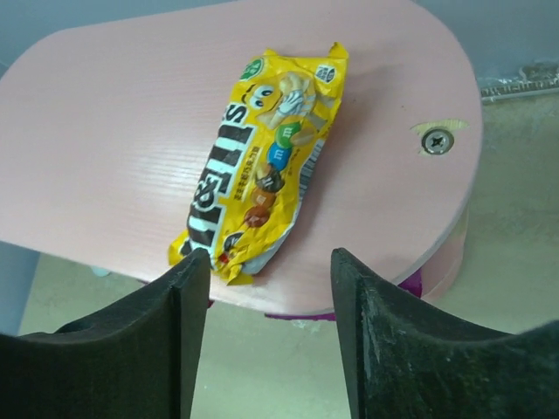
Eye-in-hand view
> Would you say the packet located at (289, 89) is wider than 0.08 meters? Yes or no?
no
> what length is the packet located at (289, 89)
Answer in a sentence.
The overall length of the packet located at (289, 89) works out to 0.105 meters.
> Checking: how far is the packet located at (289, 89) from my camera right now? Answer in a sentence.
From where the picture was taken, the packet located at (289, 89) is about 0.169 meters away.
